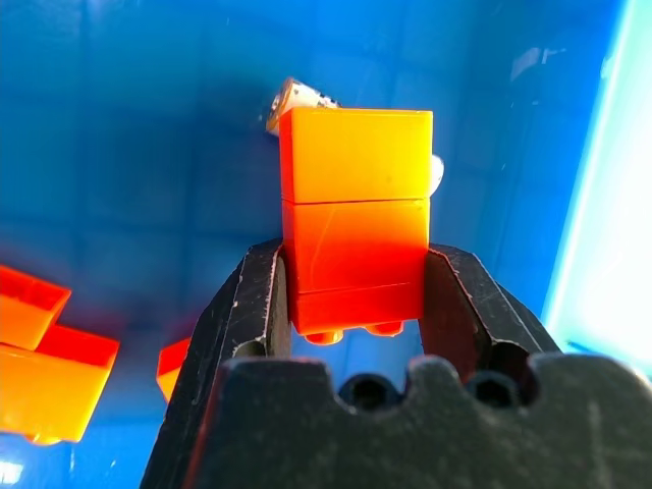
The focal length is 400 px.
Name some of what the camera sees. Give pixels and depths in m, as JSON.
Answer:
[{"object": "orange brick", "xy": [356, 229], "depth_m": 0.089}]

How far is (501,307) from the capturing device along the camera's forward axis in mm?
72

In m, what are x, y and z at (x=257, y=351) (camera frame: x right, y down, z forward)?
(-0.011, 0.018, 0.068)

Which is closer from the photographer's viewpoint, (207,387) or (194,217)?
(207,387)

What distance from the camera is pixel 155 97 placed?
0.311ft

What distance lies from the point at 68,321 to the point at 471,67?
0.137 m

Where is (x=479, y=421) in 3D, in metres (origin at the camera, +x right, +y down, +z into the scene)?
(0.021, 0.023, 0.052)

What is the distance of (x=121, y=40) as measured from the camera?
91 millimetres

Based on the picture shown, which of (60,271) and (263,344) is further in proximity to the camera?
(60,271)

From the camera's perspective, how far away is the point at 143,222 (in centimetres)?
10.1

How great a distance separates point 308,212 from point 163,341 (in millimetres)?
57

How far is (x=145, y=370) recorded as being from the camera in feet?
0.361

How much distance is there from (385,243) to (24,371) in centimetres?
8.5

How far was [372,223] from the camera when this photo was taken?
0.090 meters

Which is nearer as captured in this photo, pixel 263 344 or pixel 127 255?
pixel 263 344

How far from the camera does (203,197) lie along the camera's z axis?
102 mm

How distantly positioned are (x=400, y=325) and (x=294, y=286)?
3.0cm

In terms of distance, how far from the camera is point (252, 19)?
9.9cm
